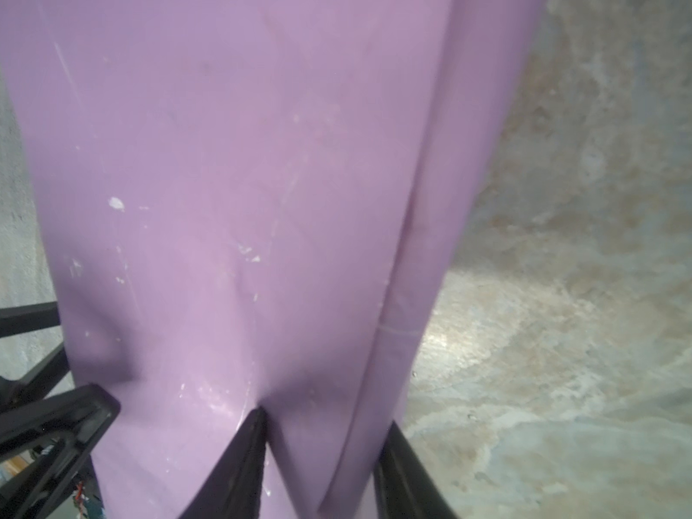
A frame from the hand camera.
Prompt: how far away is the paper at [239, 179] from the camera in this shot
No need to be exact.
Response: Its depth is about 7 centimeters.

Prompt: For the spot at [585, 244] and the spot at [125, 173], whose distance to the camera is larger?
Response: I'd go with the spot at [585, 244].

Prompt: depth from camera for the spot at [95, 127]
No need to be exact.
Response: Somewhere near 8 centimeters.

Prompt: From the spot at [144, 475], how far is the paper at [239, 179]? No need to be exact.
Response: roughly 15 centimeters

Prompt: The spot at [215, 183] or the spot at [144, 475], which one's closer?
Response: The spot at [215, 183], it seems.

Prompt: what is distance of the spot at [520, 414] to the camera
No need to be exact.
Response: The camera is 14 centimeters from the spot at [520, 414].

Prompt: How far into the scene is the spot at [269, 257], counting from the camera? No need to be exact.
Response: I'd say 7 centimeters.

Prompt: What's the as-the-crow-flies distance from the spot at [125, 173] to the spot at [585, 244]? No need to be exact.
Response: They're about 16 centimeters apart.

